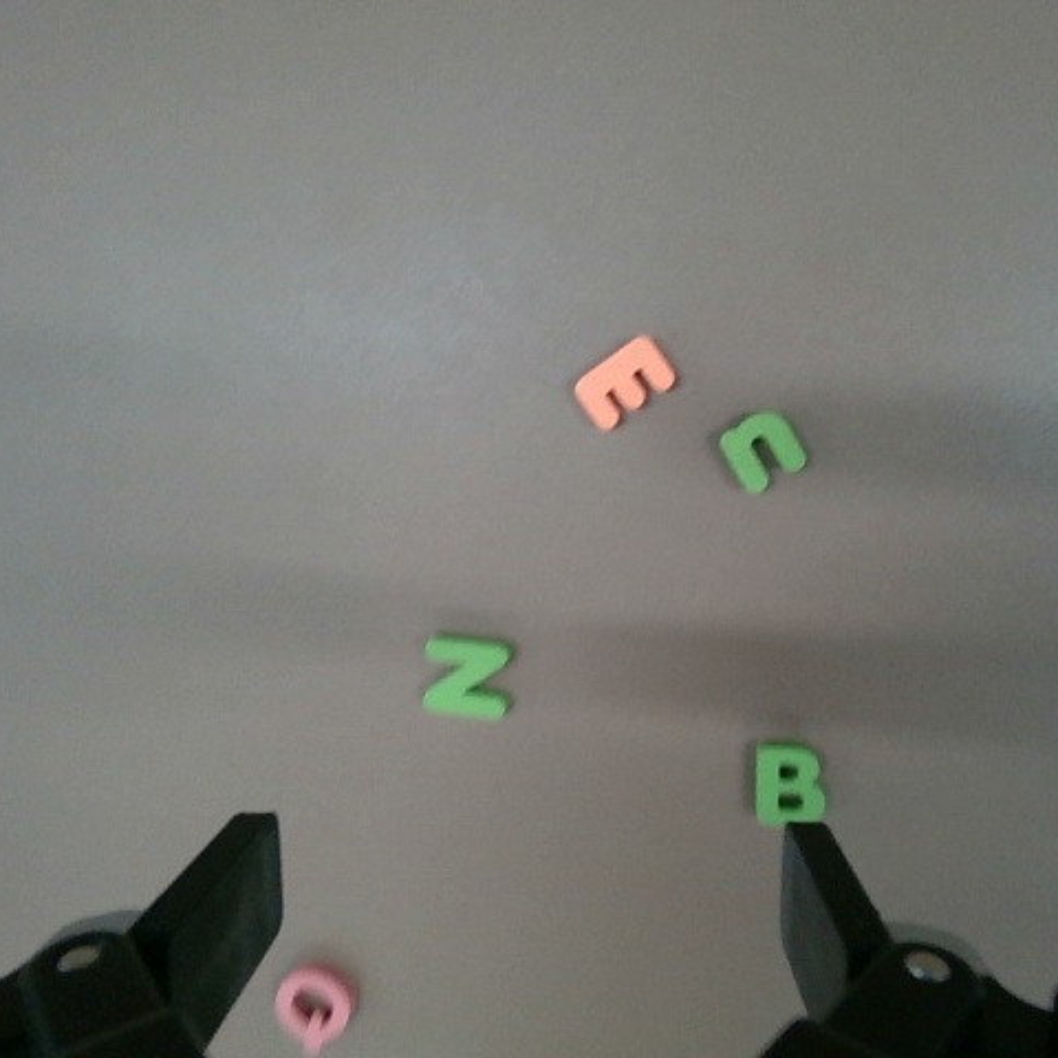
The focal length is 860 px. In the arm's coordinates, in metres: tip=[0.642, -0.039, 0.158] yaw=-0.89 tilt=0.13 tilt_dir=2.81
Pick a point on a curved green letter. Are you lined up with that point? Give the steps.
Curved green letter: at (765, 428)
Going straight down, the gripper lands at: (607, 636)
Offset right in the picture ≈ 0.057 m
Offset up in the picture ≈ 0.077 m
Picture right, in the arm's axes = (cos(yaw), sin(yaw)) = (cos(-0.89), sin(-0.89)) = (0.629, -0.777)
Picture up, in the arm's axes = (-sin(yaw), cos(yaw)) = (0.777, 0.629)
Move = offset right · picture right + offset up · picture up = 0.057 · (0.629, -0.777) + 0.077 · (0.777, 0.629) = (0.096, 0.004) m
Target = tip + move = (0.642, -0.039) + (0.096, 0.004) = (0.738, -0.035) m
Distance to move = √(0.096² + 0.004²) = 0.096 m
Lined up (within 0.02 m)? 0.096 ≥ 0.02, so no
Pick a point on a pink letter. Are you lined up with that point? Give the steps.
Pink letter: at (316, 1003)
Going straight down, the gripper lands at: (607, 636)
Offset right in the picture ≈ -0.128 m
Offset up in the picture ≈ -0.166 m
Picture right, in the arm's axes = (cos(yaw), sin(yaw)) = (cos(-0.89), sin(-0.89)) = (0.629, -0.777)
Picture up, in the arm's axes = (-sin(yaw), cos(yaw)) = (0.777, 0.629)
Move = offset right · picture right + offset up · picture up = -0.128 · (0.629, -0.777) + (-0.166) · (0.777, 0.629) = (-0.209, -0.005) m
Target = tip + move = (0.642, -0.039) + (-0.209, -0.005) = (0.433, -0.044) m
Distance to move = √((-0.209)² + (-0.005)²) = 0.209 m
Lined up (within 0.02 m)? 0.209 ≥ 0.02, so no
